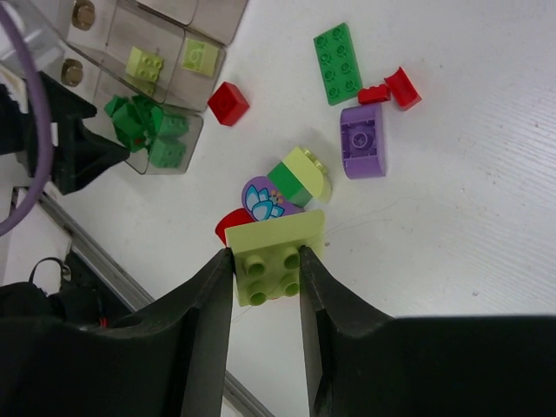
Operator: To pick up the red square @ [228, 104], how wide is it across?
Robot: Around 3.6 cm
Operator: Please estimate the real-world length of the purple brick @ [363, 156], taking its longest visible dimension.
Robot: Around 5.9 cm
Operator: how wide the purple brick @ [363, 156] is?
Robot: Around 3.4 cm
